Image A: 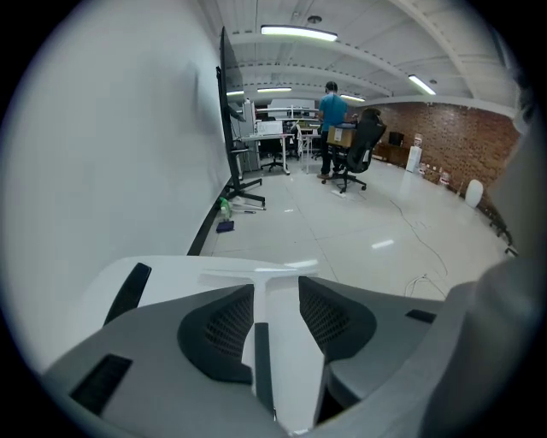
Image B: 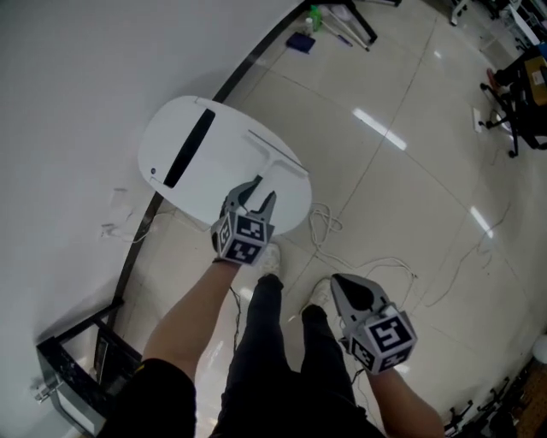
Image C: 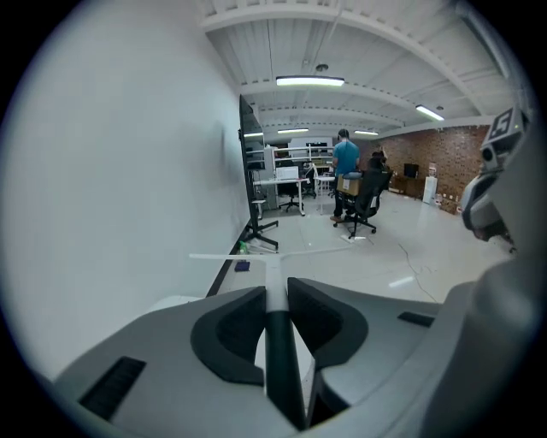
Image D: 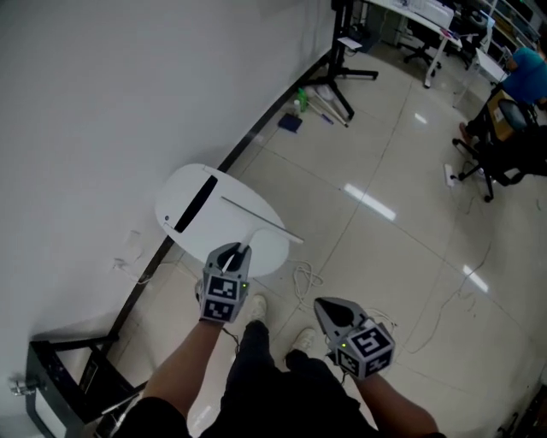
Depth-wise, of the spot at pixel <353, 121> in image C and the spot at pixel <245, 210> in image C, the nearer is the spot at pixel <245, 210> in image C.
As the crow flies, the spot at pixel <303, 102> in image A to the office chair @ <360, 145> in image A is 484 cm.
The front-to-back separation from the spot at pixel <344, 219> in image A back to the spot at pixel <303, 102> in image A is 307 cm.
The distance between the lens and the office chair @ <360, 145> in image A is 131 cm.
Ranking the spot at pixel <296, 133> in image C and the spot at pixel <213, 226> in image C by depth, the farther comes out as the spot at pixel <296, 133> in image C.
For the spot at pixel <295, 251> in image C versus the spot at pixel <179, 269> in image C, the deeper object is the spot at pixel <295, 251> in image C.
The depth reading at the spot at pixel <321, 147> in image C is 456 cm.
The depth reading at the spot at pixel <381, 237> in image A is 91 cm.
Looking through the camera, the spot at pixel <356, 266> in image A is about 73 cm away.
